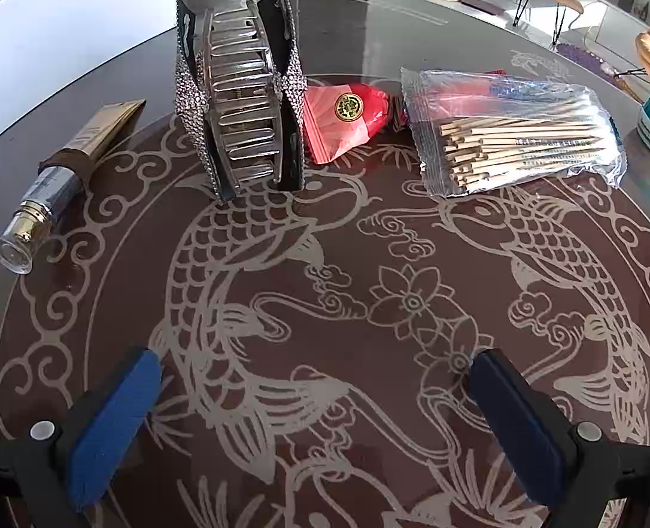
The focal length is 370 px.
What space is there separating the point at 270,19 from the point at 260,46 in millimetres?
16

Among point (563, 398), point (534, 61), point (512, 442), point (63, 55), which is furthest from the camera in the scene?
point (534, 61)

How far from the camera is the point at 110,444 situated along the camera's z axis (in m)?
0.071

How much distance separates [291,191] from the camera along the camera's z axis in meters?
0.164

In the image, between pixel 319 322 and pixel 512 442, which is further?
pixel 319 322

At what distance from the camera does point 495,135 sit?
6.17 inches

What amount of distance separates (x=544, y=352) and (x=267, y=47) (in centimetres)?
16.8

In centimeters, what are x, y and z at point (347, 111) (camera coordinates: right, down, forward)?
(1.1, -7.4, 16.8)

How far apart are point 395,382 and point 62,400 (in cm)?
12.4

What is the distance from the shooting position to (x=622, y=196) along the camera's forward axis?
176 millimetres

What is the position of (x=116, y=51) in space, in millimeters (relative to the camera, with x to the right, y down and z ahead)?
(-188, -191, 253)

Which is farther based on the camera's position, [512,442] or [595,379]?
[595,379]

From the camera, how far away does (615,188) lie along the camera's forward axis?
0.576ft

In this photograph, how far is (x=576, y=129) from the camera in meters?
0.165

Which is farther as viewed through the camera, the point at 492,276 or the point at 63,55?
the point at 63,55

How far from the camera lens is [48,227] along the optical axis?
13.0 cm

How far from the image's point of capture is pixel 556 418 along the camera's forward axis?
0.071 m

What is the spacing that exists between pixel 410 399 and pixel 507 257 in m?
0.077

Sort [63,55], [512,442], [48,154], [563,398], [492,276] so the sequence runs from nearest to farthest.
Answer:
[512,442] → [563,398] → [492,276] → [48,154] → [63,55]

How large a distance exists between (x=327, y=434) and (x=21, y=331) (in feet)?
0.444

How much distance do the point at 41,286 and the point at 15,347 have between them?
3.2 centimetres

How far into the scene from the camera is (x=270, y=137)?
146 mm

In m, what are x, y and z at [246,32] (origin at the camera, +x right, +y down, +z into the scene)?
(-0.033, -0.097, 0.131)
